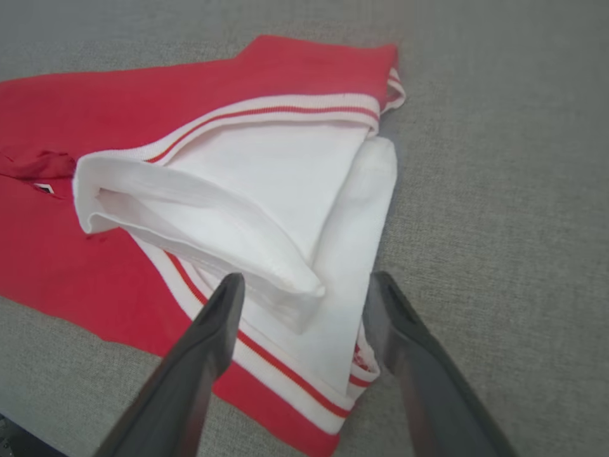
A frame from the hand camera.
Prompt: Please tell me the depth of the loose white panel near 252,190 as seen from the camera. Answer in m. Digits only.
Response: 0.143

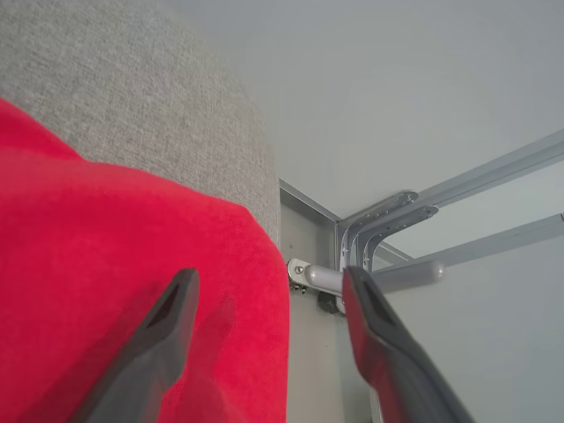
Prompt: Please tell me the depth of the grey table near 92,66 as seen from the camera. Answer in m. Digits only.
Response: 0.146

